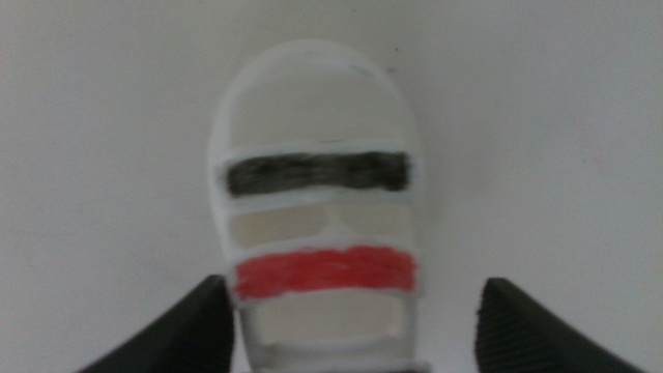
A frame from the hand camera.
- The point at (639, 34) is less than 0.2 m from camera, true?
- yes
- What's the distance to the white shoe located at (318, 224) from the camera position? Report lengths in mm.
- 105 mm
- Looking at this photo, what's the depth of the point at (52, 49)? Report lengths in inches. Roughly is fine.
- 5 in
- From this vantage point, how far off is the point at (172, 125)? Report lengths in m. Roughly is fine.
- 0.13 m
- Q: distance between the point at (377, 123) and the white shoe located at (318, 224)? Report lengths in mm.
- 28 mm
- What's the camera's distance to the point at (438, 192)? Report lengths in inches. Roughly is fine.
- 6 in
